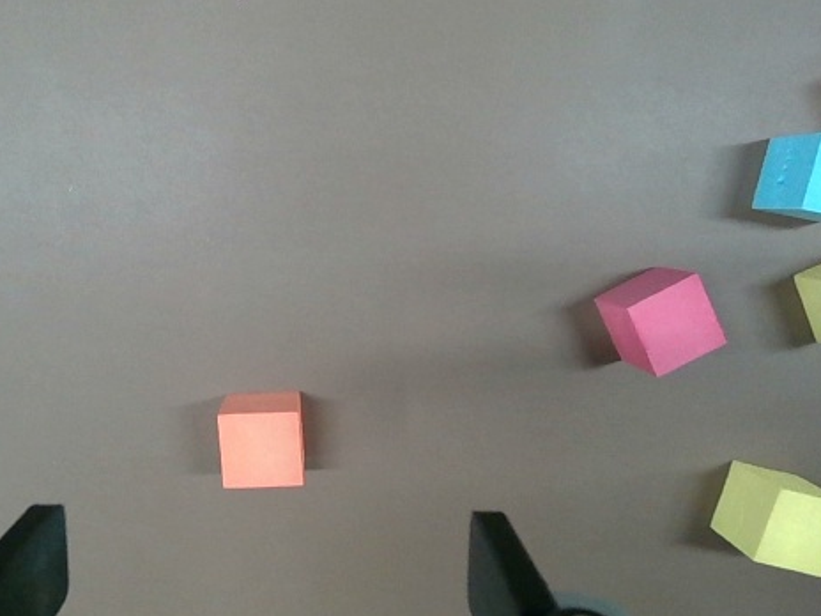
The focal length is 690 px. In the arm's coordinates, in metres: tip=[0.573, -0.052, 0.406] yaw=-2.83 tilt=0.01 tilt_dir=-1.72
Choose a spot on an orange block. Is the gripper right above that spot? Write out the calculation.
Orange block: at (260, 422)
Where the gripper would land: (298, 321)
Gap right in the image ~ -0.029 m
Gap up in the image ~ -0.070 m
Image right, in the arm's axes = (cos(yaw), sin(yaw)) = (cos(-2.83), sin(-2.83)) = (-0.952, -0.307)
Image up, in the arm's axes = (-sin(yaw), cos(yaw)) = (0.307, -0.952)
Move = gap right * image right + gap up * image up = -0.029 * (-0.952, -0.307) + (-0.070) * (0.307, -0.952) = (0.006, 0.076) m
Target = tip + move = (0.573, -0.052) + (0.006, 0.076) = (0.579, 0.024) m
Distance to move = sqrt(0.006**2 + 0.076**2) = 0.076 m
Lined up (within 0.02 m)? 0.076 >= 0.02, so no
